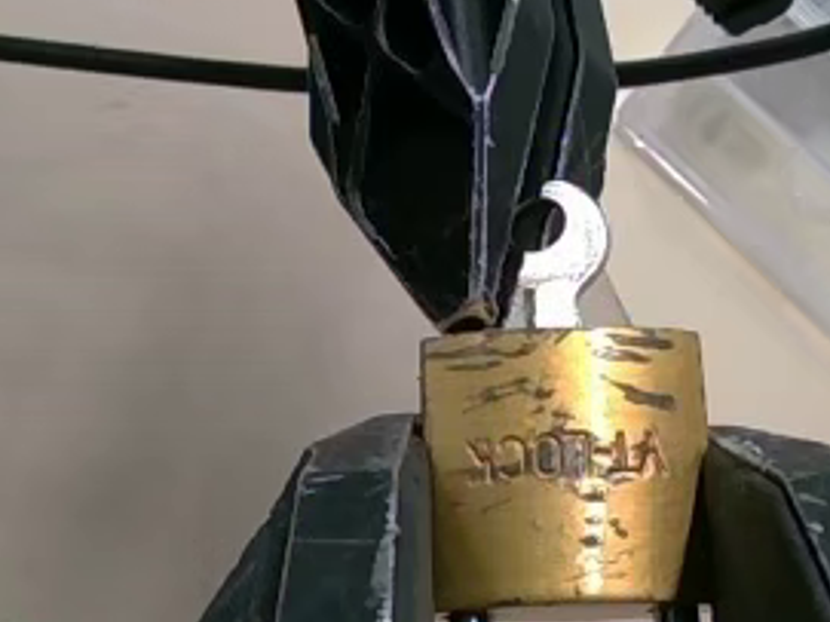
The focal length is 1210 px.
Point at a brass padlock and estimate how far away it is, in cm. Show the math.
Location: (565, 473)
Opposite edges: (562, 327), (571, 603)
Span in the image = √((571 - 562)² + (603 - 327)²) = 276 px
Real span ≈ 2.3 cm
Depth = focal length × real span / span in the image = 1210 × 2.3 / 276 = 10.1 cm
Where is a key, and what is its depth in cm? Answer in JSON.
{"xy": [558, 261], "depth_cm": 11.5}
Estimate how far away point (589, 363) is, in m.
0.100
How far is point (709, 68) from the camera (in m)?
0.243
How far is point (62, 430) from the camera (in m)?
0.264
